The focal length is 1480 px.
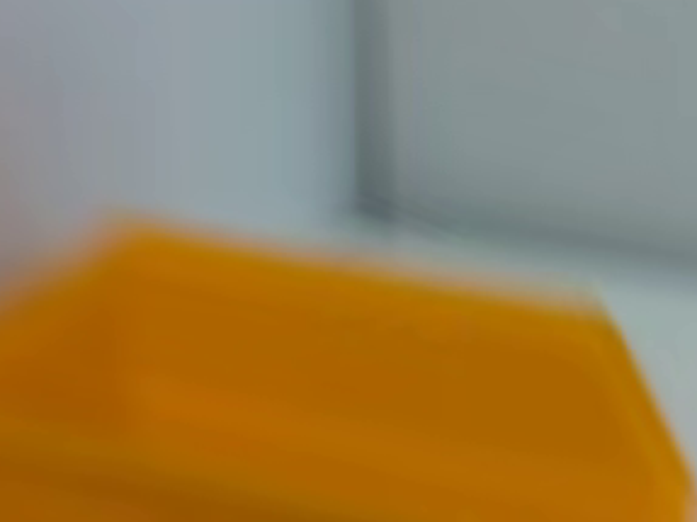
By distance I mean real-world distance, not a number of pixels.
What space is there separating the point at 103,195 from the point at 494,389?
22.3cm

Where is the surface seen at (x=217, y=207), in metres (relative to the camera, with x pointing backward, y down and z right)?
(-0.795, -0.029, -0.070)

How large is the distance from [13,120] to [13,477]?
0.191m

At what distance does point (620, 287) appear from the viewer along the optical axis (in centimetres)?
90.1

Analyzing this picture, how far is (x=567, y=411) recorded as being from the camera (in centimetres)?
54.3

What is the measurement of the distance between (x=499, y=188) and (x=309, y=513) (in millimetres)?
561

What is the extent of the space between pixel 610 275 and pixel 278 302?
0.391 m

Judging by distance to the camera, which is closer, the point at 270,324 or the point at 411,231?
the point at 270,324

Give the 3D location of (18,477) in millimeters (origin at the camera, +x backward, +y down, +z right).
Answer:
(-460, 64, -99)

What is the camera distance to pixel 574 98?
0.909 m

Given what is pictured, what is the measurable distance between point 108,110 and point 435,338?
0.680 feet

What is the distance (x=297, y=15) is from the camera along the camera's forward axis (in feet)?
2.795

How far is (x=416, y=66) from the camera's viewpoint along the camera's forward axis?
948 mm

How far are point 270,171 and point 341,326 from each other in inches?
11.74

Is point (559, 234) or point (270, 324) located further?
point (559, 234)

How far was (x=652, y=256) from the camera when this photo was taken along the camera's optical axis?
928mm

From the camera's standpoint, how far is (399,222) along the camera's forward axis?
0.997 meters

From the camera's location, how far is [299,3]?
85.2 cm

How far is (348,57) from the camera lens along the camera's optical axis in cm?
93.9

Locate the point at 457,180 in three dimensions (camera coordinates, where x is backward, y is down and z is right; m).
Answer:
(-0.967, -0.053, 0.072)
